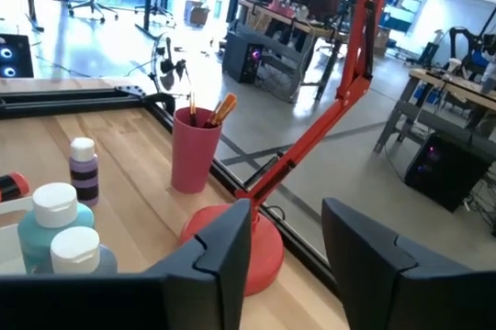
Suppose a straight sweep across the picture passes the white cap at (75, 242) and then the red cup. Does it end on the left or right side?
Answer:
right
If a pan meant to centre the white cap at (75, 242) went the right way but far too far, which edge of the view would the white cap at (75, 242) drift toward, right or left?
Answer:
right
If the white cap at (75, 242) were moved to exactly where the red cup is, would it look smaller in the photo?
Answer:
yes
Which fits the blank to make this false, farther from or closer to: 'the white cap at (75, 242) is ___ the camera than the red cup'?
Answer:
farther from
